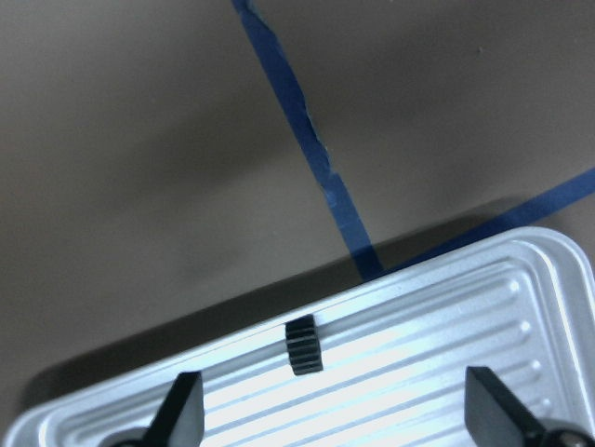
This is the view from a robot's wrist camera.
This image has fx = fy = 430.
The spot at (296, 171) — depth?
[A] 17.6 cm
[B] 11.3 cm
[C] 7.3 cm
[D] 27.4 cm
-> A
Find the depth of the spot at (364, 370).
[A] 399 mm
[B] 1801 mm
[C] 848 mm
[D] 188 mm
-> D
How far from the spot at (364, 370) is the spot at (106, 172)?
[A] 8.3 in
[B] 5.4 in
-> B
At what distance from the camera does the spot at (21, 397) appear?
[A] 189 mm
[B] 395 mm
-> A
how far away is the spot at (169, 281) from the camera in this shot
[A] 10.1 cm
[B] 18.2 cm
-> B
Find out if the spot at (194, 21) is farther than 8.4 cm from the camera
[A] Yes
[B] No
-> A
